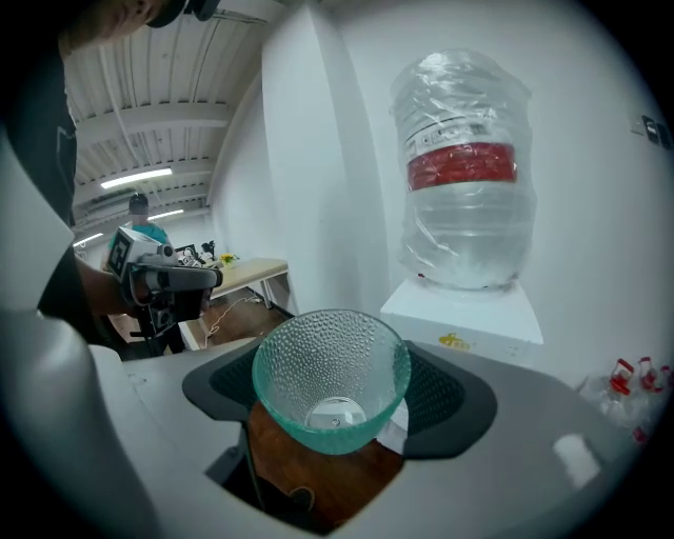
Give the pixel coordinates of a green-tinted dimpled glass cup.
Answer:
[330,379]

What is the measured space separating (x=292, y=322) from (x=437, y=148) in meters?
0.28

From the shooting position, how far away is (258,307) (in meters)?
2.27

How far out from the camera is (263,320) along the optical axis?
1935 millimetres

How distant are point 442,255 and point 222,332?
7.952 ft

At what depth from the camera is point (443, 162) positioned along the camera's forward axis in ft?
0.60

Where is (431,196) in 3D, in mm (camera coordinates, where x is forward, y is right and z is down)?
(224, 151, -112)

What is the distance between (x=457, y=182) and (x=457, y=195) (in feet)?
0.06

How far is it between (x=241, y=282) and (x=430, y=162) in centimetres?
130.9

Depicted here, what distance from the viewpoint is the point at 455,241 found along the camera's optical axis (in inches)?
8.53

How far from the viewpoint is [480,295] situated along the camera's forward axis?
0.22 metres

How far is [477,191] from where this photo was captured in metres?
0.16

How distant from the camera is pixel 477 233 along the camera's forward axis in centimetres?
18.5

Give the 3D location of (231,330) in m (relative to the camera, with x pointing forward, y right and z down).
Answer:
(1.779, -1.396, 0.844)

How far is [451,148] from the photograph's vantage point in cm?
16.4
